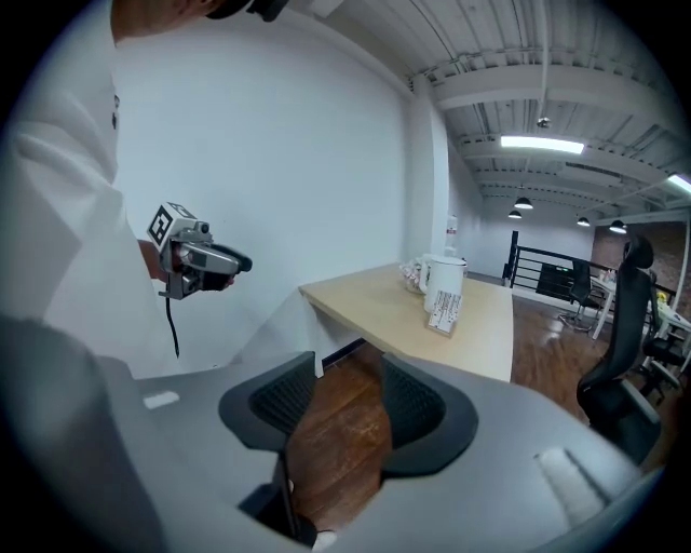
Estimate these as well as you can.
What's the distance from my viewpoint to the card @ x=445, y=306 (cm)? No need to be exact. I'd estimate 50 cm.
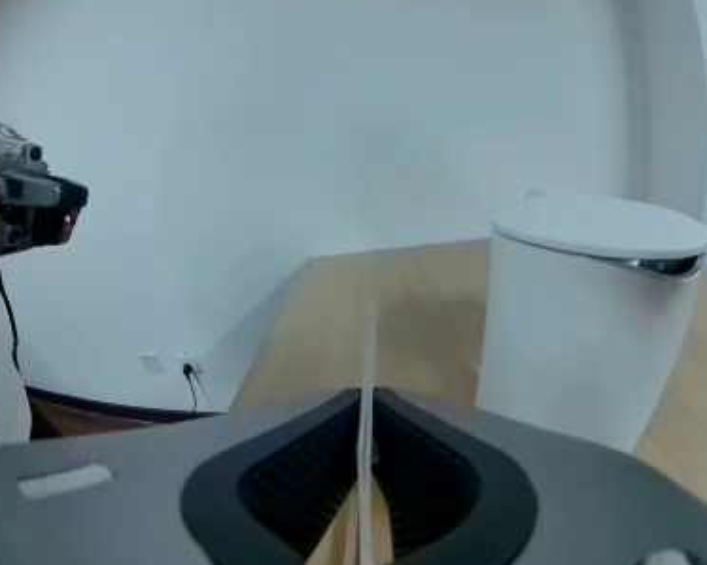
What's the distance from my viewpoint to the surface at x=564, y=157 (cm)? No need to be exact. I'd estimate 69 cm.
